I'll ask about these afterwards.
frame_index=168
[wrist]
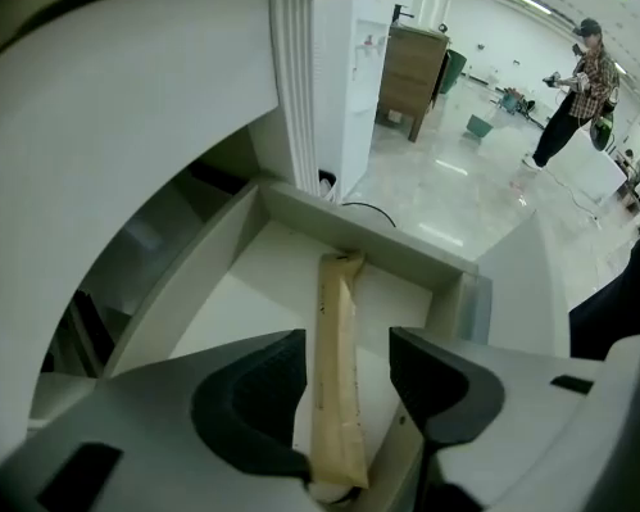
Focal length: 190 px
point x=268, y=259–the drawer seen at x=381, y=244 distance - 12 cm
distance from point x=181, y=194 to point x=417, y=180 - 110 cm
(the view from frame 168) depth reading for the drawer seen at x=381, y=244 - 17 cm
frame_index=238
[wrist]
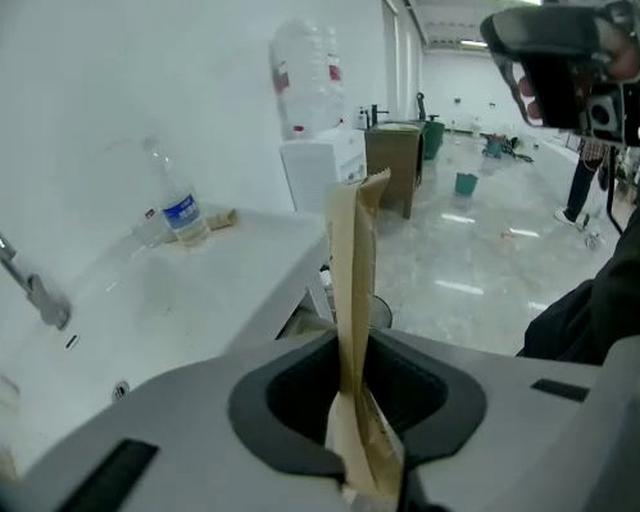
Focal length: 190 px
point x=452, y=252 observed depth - 119 cm
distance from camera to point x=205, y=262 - 35 cm
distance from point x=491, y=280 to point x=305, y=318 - 123 cm
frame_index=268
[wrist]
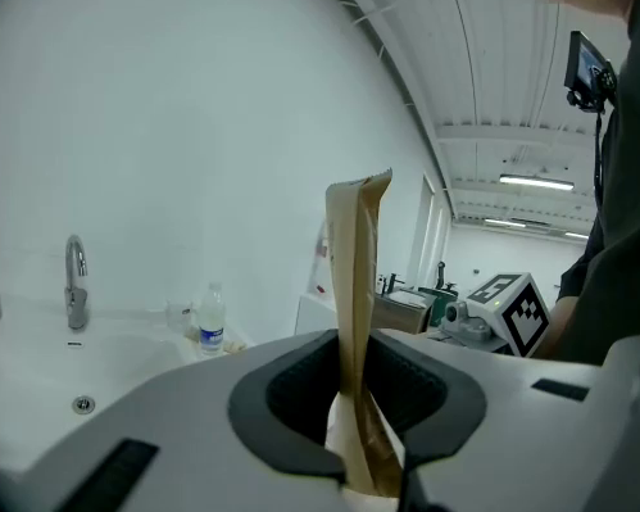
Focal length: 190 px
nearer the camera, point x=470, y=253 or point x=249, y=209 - point x=249, y=209
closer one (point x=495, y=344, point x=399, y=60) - point x=495, y=344
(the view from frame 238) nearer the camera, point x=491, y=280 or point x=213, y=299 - point x=213, y=299
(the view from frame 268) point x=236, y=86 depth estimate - 56 cm
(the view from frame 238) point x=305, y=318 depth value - 45 cm
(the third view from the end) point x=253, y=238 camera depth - 22 cm
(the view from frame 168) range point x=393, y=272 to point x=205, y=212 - 28 cm
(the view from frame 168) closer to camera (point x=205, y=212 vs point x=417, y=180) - point x=205, y=212
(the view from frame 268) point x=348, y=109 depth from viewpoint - 100 cm
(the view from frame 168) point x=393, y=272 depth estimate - 19 cm
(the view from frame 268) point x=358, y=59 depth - 94 cm
